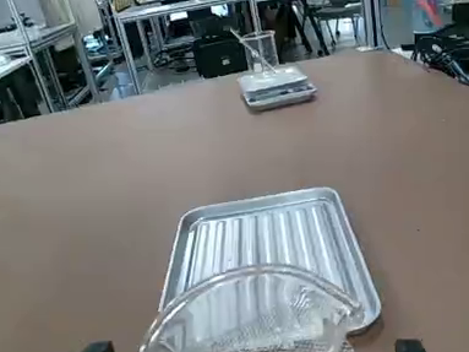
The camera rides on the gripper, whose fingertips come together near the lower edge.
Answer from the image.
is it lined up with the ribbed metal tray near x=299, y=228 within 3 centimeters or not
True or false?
false
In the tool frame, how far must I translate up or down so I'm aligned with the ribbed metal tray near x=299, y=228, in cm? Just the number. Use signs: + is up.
-5.0
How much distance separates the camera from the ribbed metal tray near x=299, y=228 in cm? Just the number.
54.1
